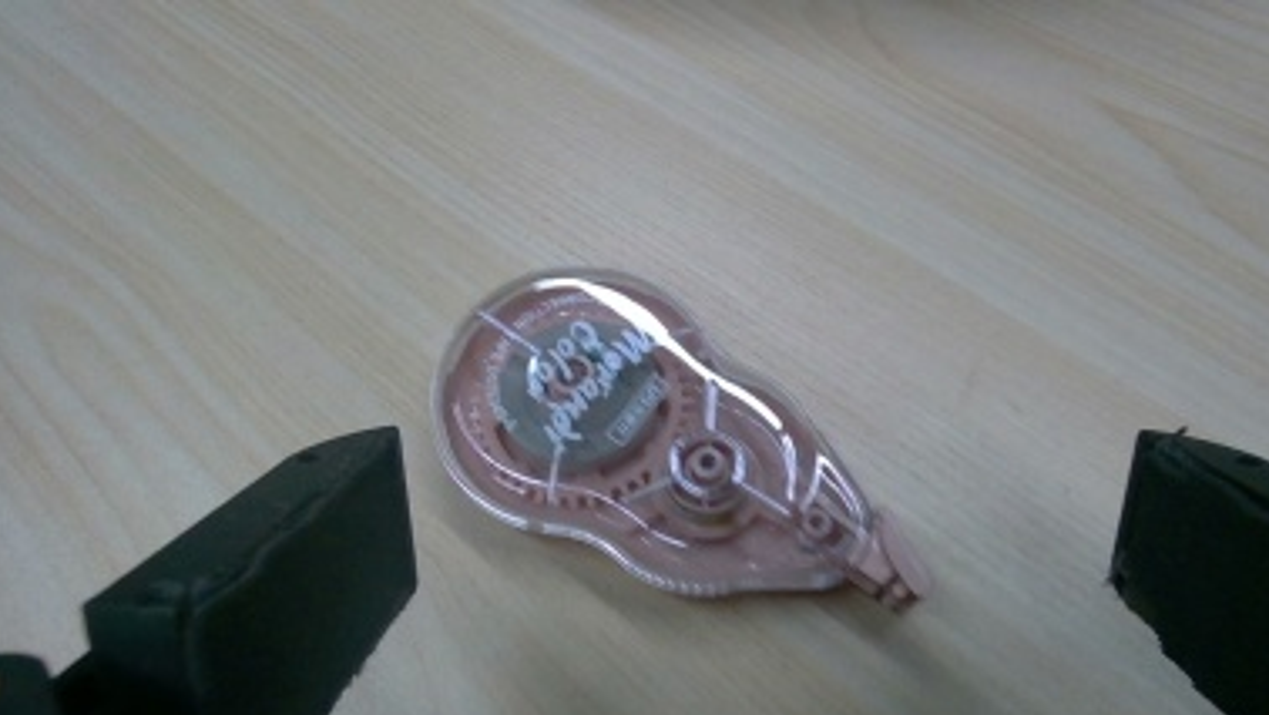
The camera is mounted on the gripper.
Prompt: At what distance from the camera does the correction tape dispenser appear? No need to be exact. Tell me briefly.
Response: Maybe 5 inches.

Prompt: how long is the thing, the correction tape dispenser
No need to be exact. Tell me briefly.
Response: around 3 inches

